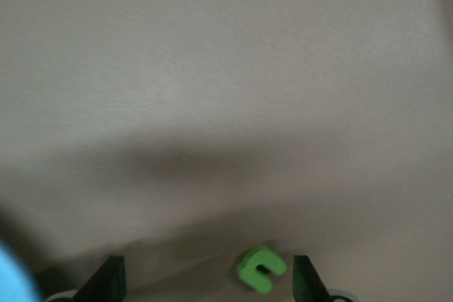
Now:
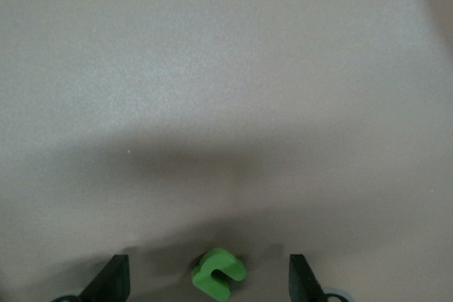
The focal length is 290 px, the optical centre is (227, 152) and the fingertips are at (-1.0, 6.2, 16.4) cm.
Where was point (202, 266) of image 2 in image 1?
[248, 261]
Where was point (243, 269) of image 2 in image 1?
[283, 264]
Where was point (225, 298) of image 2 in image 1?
[268, 290]
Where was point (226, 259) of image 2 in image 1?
[268, 255]
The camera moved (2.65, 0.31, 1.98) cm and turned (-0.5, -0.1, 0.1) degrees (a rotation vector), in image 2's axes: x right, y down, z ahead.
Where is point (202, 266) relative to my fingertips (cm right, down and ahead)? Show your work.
In image 1: (248, 261)
Lens distortion: small
Corrected for the turn = (248, 261) rotated by (0.5, 0.1, -0.1) degrees = (249, 258)
Parallax in x = 249 - 202 = 47 px
Pixels from centre = 249 - 227 = 22 px
Depth = (focal length × move right - pixels from centre × move ahead) / parallax = (290 × 2.65 - 22 × 1.98) / 47 = (768.5 - 43.56) / 47 = 724.94 / 47 = 15.4 cm
Right of the camera = (x - centre x) × depth / focal length = (202 - 227) × 15.4 / 290 = -1.3 cm
Down from the camera = (y - centre y) × depth / focal length = (266 - 152) × 15.4 / 290 = 6.1 cm
Offset = (right, down, depth) - fingertips = (-1.3, 6.1, 15.4) - (-1.0, 6.2, 16.4) = (-0.3, -0.1, -1.0) cm
Between the fingers? yes
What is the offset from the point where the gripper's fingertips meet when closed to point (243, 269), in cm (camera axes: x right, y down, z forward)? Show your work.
In image 1: (283, 264)
Lens distortion: small
Corrected for the turn = (283, 264) rotated by (0.5, 0.1, -0.1) degrees = (284, 261)
Parallax in x = 284 - 243 = 41 px
Pixels from centre = 284 - 227 = 57 px
Depth = (focal length × move right - pixels from centre × move ahead) / parallax = (290 × 2.65 - 57 × 1.98) / 41 = (768.5 - 112.86) / 41 = 655.64 / 41 = 16.0 cm
Right of the camera = (x - centre x) × depth / focal length = (243 - 227) × 16.0 / 290 = 0.9 cm
Down from the camera = (y - centre y) × depth / focal length = (269 - 152) × 16.0 / 290 = 6.5 cm
Offset = (right, down, depth) - fingertips = (0.9, 6.5, 16.0) - (-1.0, 6.2, 16.4) = (1.9, 0.3, -0.4) cm
Between the fingers? yes
